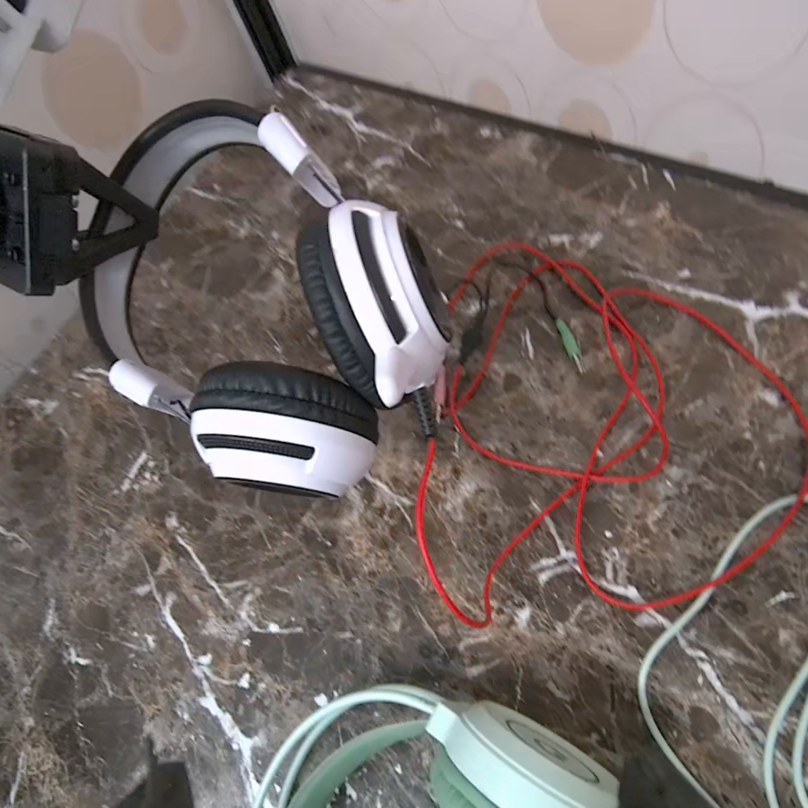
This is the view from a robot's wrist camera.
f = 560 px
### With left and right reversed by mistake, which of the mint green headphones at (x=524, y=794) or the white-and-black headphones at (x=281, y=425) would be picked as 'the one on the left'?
The mint green headphones.

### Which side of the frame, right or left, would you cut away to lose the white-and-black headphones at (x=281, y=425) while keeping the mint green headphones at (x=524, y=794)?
Left.

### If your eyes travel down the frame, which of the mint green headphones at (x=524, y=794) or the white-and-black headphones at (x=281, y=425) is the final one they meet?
The mint green headphones.

